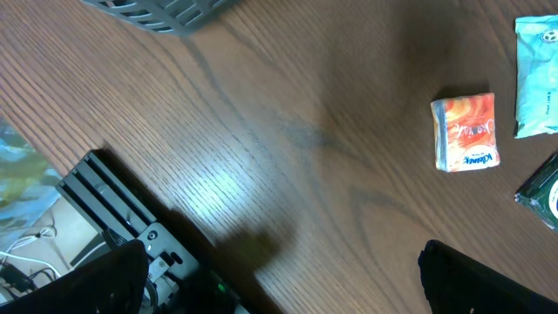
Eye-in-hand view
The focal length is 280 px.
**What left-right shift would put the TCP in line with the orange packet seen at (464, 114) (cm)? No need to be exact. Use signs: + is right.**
+18

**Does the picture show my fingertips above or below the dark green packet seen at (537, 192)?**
below

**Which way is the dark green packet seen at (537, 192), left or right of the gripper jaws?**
right

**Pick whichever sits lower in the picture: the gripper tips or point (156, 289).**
point (156, 289)

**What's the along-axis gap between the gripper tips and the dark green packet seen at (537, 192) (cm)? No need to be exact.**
17

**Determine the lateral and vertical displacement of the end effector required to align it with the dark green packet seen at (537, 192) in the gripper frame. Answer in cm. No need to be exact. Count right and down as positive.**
+26, +9

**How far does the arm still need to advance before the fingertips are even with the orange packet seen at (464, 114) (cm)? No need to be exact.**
19

